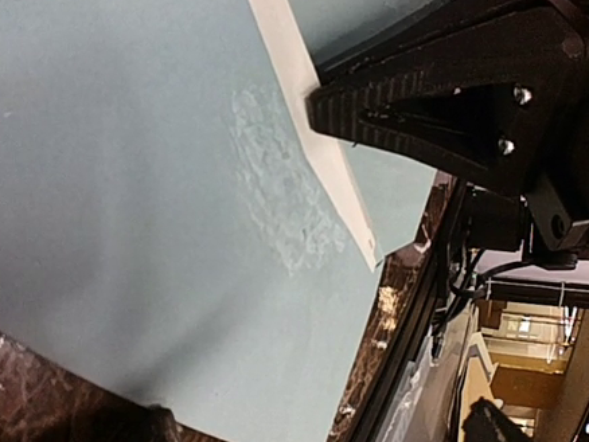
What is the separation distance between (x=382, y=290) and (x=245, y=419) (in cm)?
13.1

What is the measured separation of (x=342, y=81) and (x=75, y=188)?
0.275 feet

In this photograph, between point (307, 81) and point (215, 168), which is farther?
point (307, 81)

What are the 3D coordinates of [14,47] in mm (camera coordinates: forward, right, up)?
(58, -43, 26)

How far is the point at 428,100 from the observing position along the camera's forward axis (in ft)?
0.476

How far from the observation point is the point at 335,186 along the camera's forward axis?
164 millimetres

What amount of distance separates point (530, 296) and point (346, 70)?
69.1 centimetres

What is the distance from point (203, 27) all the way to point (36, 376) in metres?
0.079

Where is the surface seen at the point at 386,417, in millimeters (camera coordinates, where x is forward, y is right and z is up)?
(284, 60, -131)

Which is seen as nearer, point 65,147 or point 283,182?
point 65,147

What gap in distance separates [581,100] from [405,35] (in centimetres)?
5.7

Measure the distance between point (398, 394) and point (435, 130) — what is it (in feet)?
0.721

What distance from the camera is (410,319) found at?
31.7 centimetres

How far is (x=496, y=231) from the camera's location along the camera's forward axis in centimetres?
42.3

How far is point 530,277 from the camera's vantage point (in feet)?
2.233

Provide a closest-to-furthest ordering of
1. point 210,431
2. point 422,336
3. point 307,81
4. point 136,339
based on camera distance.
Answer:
point 136,339 → point 210,431 → point 307,81 → point 422,336

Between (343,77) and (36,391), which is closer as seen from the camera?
(36,391)

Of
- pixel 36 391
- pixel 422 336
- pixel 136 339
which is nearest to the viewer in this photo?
pixel 36 391

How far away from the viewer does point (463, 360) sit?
68.7cm

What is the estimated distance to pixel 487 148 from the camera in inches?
5.54

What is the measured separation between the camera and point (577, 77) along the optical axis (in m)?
0.106

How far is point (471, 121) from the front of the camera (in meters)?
0.145

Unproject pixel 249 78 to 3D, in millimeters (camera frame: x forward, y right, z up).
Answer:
(112, -12, 36)
